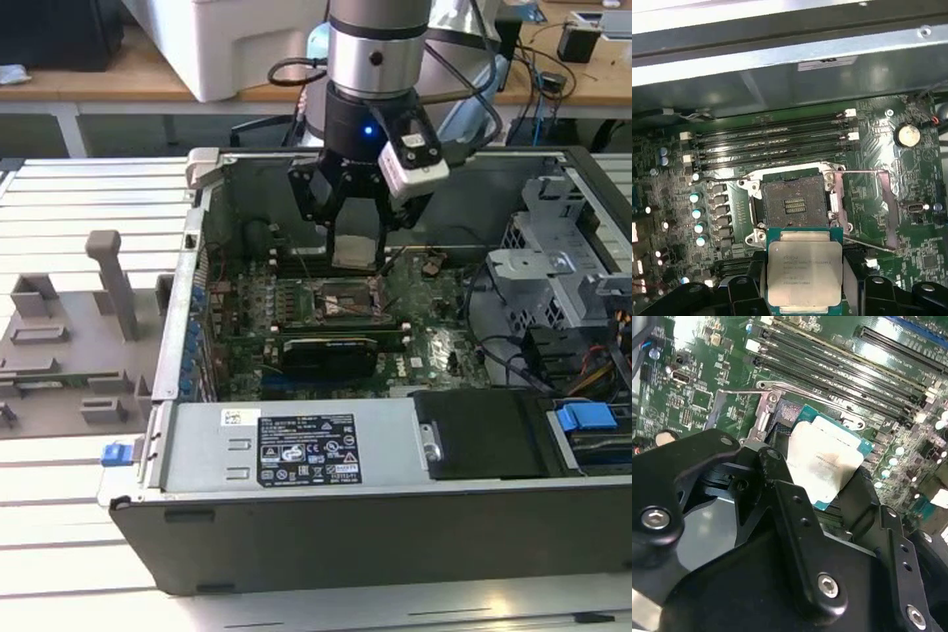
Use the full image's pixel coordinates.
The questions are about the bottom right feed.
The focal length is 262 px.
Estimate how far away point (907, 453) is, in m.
0.257
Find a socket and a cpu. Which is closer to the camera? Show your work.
Socket: pixel (786, 413), depth ≈ 23.0 cm
Cpu: pixel (823, 464), depth ≈ 14.4 cm
Comparison: 14.4 < 23.0
Closer to the camera: cpu
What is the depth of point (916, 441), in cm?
25.1
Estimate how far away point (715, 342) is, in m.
0.203
